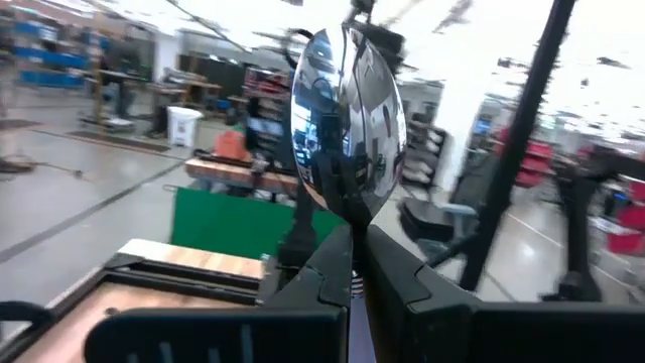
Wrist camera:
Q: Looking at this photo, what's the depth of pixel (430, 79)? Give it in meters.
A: 4.24
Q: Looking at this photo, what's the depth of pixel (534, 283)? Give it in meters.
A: 3.04
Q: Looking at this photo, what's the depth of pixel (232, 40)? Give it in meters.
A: 4.77
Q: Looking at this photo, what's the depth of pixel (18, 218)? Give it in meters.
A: 2.41
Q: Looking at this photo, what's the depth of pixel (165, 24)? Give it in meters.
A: 4.72
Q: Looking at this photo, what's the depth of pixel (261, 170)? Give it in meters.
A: 1.75
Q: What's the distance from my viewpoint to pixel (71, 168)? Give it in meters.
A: 3.55
